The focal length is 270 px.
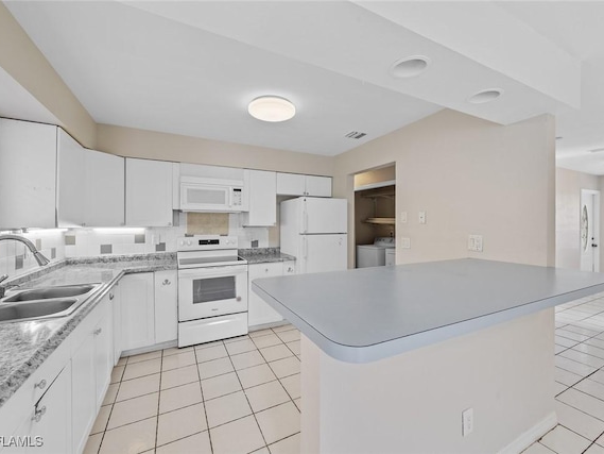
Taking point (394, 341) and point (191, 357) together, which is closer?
point (394, 341)

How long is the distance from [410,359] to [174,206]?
2975 mm

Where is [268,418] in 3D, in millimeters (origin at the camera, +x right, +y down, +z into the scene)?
(-233, 1332, 1905)

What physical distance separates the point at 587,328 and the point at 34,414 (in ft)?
17.4

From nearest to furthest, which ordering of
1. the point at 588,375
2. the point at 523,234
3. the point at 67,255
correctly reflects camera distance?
the point at 523,234 → the point at 588,375 → the point at 67,255

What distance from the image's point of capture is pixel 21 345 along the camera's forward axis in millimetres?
1103

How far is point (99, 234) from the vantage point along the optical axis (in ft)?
10.2

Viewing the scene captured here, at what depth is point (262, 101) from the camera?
2.28m

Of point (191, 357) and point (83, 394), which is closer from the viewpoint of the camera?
point (83, 394)

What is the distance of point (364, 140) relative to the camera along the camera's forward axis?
11.4 feet

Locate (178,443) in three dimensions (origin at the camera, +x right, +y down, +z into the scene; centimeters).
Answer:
(-76, 134, 170)

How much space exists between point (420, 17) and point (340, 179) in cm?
303

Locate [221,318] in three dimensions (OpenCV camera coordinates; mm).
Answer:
(-931, 1060, 3191)

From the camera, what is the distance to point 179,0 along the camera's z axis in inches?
38.5

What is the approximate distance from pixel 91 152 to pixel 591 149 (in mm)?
6086

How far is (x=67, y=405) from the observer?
53.9 inches

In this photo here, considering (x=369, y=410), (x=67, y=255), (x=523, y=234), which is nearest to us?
(x=369, y=410)

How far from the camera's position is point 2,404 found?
829 mm

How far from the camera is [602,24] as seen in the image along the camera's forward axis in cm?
137

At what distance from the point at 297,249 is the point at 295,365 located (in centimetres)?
147

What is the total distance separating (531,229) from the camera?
1.84 meters

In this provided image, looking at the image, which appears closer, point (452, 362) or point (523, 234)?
point (452, 362)

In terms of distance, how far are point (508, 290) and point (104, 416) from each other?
104 inches
